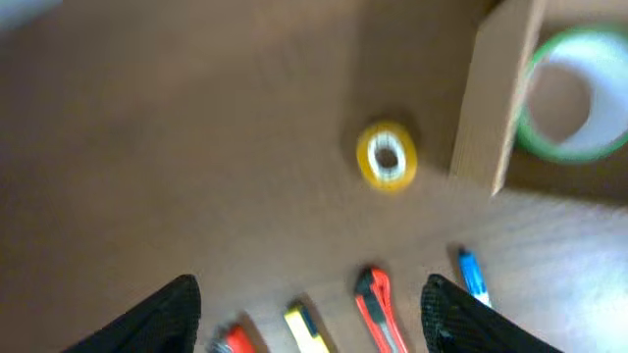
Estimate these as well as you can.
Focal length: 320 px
Tell me: right or left, which direction moves the gripper away from the box at pixel (489, 162)?

left

Which horizontal direction, as seen in the wrist camera image, should the green tape roll be moved so it's aligned with the gripper?

left

